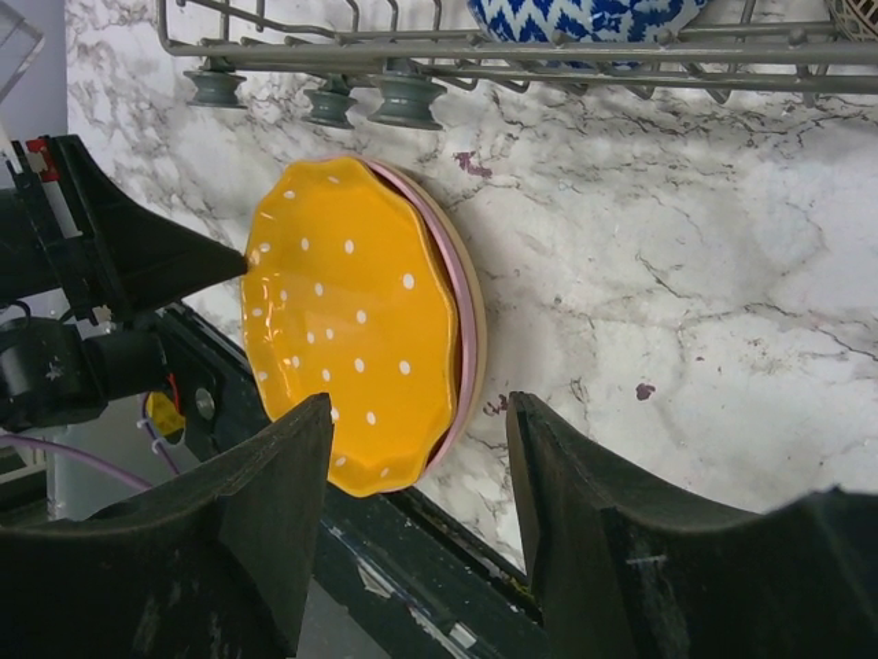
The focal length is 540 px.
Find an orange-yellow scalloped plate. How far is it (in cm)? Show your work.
Location: (349, 308)
Opposite edges: (334, 161), (367, 493)
Apparent size = √((367 - 334)² + (493 - 161)²) = 334 px
True size ≈ 19.0 cm
Depth = focal length · true size / apparent size = 540 · 19.0 / 334 = 30.7 cm
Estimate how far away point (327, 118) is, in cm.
28.3
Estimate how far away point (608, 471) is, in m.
0.088
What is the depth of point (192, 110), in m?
0.434
